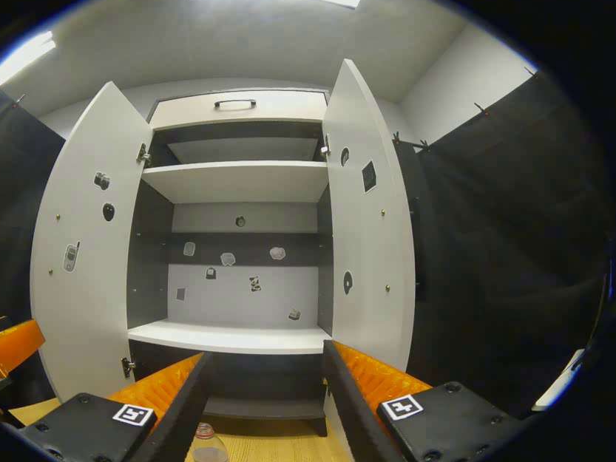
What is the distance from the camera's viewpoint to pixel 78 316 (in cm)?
22.1

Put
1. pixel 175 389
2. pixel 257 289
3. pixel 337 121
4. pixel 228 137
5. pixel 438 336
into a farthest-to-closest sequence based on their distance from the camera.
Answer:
pixel 438 336
pixel 257 289
pixel 228 137
pixel 337 121
pixel 175 389

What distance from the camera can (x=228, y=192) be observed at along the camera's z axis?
674mm

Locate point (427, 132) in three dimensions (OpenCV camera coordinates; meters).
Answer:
(1.069, -0.957, 1.679)

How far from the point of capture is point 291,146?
70.3cm

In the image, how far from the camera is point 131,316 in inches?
16.19

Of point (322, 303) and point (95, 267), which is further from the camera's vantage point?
point (322, 303)

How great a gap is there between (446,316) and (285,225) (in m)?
0.92

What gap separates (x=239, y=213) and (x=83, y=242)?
1.774 ft

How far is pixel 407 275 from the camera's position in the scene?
0.24 m

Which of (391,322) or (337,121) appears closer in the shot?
(391,322)

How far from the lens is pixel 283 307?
2.380ft

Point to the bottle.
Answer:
[211,461]

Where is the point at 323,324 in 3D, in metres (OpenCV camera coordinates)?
(0.055, 0.306, 0.641)

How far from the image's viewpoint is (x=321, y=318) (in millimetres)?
677

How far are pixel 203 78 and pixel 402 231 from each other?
7.926 feet

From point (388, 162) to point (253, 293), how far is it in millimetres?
619

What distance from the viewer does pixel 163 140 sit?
21.82 inches
